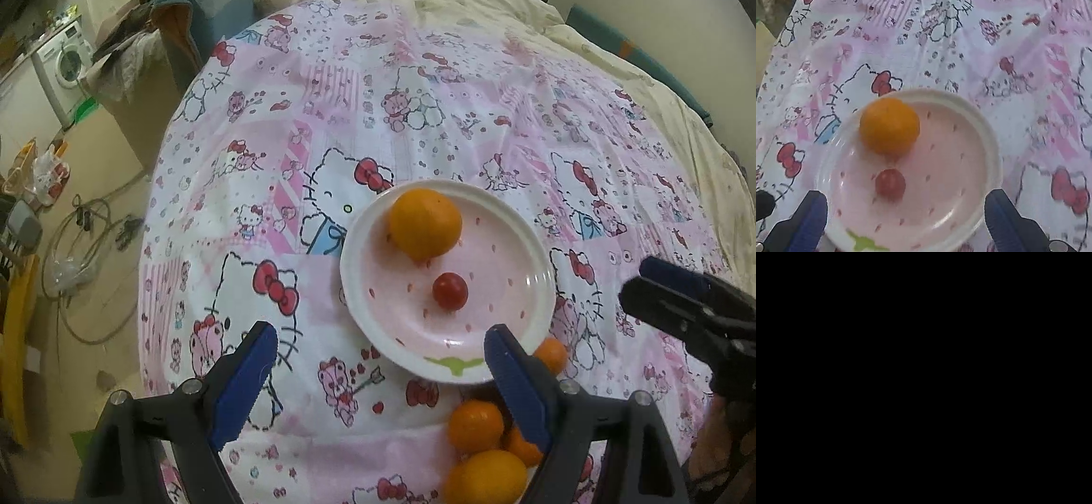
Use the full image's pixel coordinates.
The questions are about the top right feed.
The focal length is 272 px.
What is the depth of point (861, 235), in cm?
24.9
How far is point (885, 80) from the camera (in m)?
0.365
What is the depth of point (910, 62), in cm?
36.7
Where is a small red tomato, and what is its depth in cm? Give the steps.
Position in the image: (890, 184)
Edges: (875, 185), (905, 185)
Span in the image = 905 - 875 = 30 px
Real span: about 3.1 cm
Depth = focal length * real span / span in the image = 272 * 3.1 / 30 = 28.1 cm
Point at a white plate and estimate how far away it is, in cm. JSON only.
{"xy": [983, 122], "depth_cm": 26.2}
